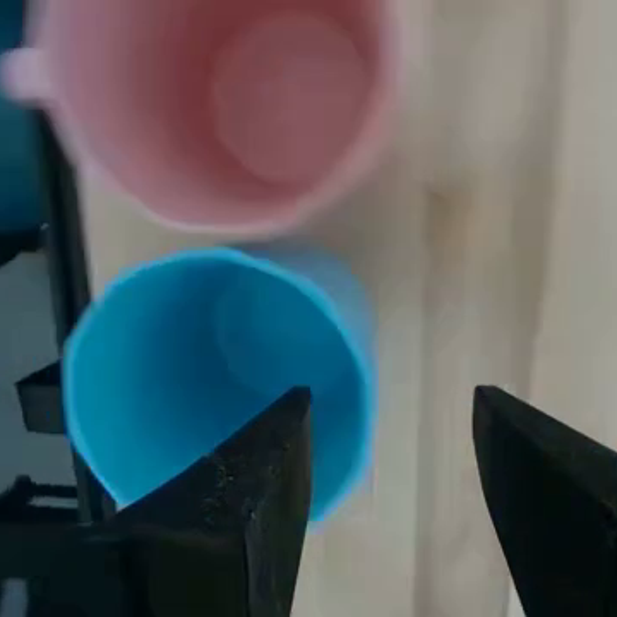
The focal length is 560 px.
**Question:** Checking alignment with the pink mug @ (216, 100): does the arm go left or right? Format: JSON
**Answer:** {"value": "left"}

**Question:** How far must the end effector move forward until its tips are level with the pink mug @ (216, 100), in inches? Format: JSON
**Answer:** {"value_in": 5.4}

